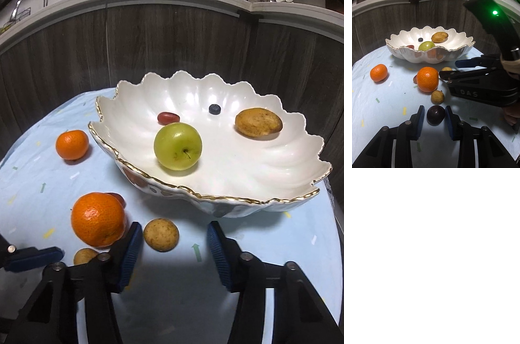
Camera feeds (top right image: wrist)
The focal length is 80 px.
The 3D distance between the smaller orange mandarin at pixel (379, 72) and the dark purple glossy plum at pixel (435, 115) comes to 147 millimetres.
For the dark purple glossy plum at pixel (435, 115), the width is 25 millimetres.
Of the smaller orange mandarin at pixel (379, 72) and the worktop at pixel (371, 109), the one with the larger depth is the smaller orange mandarin.
